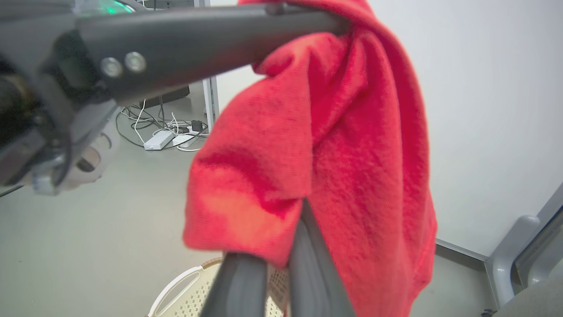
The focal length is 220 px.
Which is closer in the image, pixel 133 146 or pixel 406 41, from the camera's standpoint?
pixel 406 41

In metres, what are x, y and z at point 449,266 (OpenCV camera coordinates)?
(0.501, 0.323, 0.610)

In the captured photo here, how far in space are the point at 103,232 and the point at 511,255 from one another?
1.155 metres

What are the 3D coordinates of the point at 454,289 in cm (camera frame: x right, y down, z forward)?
(46.9, 35.7, 55.0)

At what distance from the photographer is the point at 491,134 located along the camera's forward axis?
0.440 m

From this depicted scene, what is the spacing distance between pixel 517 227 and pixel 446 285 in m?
0.230

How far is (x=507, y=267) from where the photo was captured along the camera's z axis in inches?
20.07

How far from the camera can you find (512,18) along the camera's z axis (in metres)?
0.352

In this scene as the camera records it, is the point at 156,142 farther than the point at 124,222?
Yes

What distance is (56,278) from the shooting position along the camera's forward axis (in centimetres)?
52.4

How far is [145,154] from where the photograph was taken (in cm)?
108.0

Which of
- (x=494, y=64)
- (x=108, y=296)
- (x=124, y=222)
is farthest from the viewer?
(x=124, y=222)

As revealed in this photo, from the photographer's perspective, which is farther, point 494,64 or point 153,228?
point 153,228

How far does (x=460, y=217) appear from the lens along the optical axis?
541mm

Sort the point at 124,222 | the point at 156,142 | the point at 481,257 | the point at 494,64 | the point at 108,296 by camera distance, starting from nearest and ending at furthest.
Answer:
the point at 494,64 → the point at 108,296 → the point at 481,257 → the point at 124,222 → the point at 156,142

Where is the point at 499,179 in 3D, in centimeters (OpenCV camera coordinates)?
(49.7, 5.1, 46.3)

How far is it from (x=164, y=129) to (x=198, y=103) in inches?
24.59

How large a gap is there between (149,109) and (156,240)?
1.298m

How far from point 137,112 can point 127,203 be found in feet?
3.297

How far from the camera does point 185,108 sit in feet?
5.642

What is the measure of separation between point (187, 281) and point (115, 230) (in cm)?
44.3

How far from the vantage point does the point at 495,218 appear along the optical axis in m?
0.499

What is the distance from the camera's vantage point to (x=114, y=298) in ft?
1.633
